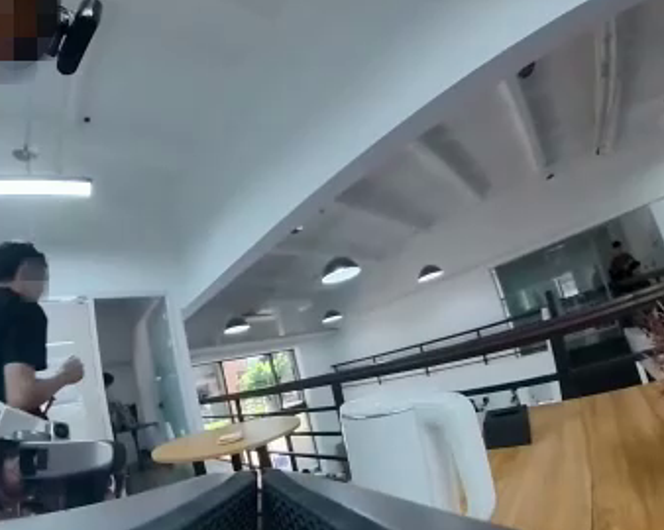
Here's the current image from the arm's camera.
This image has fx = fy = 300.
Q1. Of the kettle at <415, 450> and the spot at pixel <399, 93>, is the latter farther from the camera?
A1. Yes.

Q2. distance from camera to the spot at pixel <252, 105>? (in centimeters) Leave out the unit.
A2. 257.7

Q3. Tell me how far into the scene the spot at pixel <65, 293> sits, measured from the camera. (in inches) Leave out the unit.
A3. 94.5

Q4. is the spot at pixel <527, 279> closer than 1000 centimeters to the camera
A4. Yes.

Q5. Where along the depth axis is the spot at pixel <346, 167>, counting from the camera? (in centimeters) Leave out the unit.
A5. 187.6

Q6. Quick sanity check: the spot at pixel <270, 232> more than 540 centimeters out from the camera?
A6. No.

